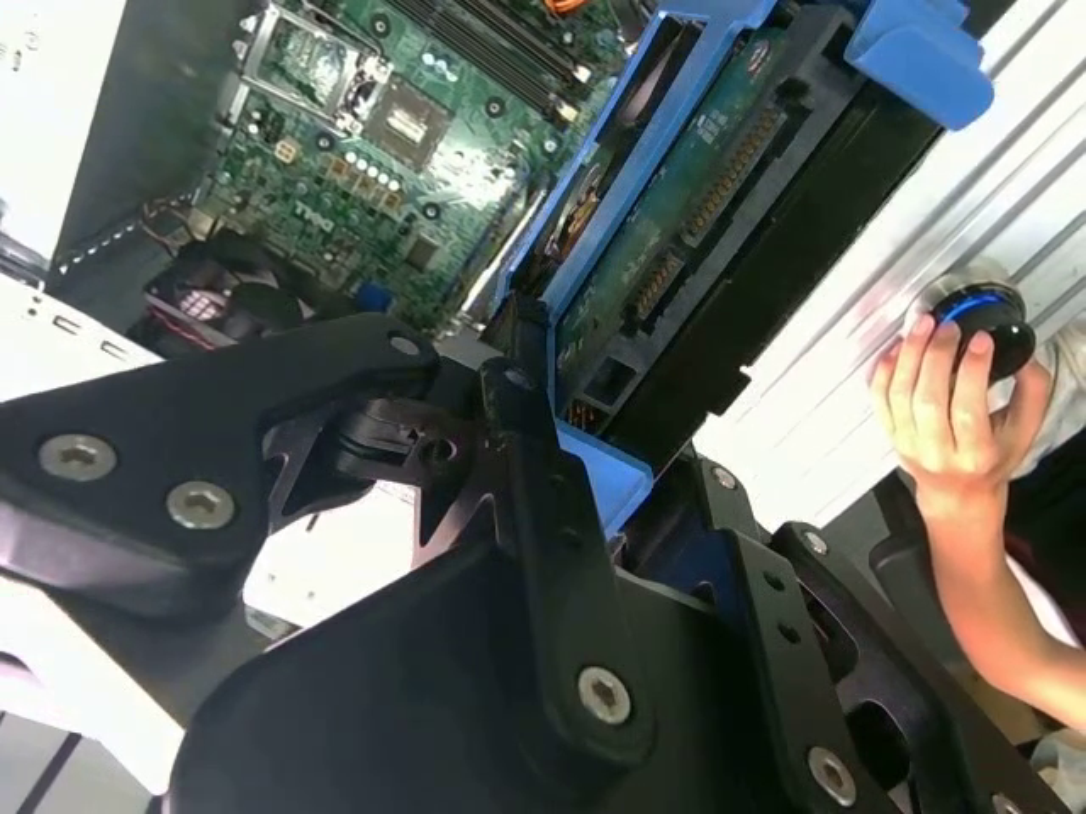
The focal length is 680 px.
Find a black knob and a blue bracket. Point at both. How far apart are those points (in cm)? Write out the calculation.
Black knob: pixel (981, 306), depth ≈ 42.6 cm
Blue bracket: pixel (910, 43), depth ≈ 8.6 cm
Gap in the image plane ≈ 23.5 cm
Depth gap = 42.6 - 8.6 = 34.0 cm
Straight-line distance = √(gap in the image plane² + depth gap²) = √(23.5² + 34.0²) = 41.3 cm
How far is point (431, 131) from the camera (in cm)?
39.7
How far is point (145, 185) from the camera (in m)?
0.351
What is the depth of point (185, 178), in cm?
40.0
